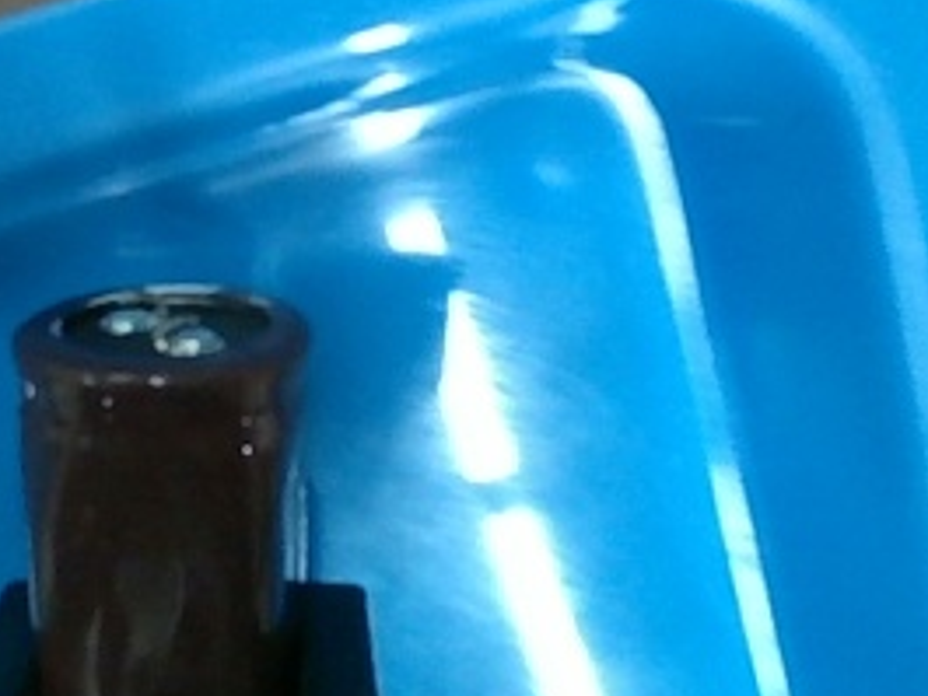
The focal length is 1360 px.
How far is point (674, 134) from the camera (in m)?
0.153
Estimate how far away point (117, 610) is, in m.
0.129
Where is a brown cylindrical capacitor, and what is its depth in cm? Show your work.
Position in the image: (162, 571)
Edge pixels: (33, 612), (281, 612)
Span in pixels = 281 − 33 = 248 px
Physical span ≈ 2.4 cm
Depth = focal length × physical span ÷ span in pixels = 1360 × 2.4 ÷ 248 = 13.2 cm
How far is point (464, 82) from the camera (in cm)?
15.0
